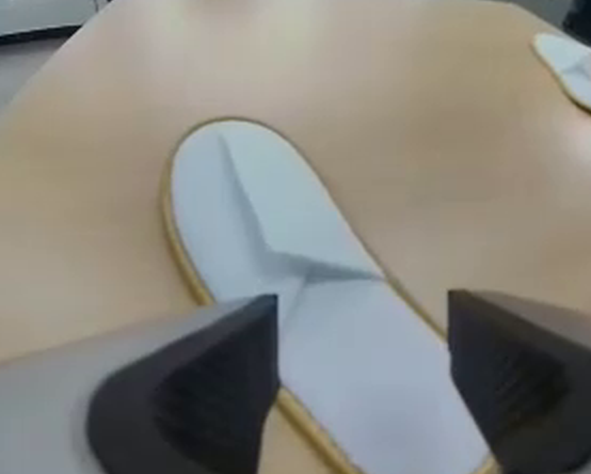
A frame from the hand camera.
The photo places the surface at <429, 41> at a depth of 0.377 m.
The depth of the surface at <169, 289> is 0.179 m.
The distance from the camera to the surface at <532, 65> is 0.356 m.
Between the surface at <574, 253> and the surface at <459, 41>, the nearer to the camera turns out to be the surface at <574, 253>.
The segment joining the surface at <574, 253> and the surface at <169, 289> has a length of 0.262 m.
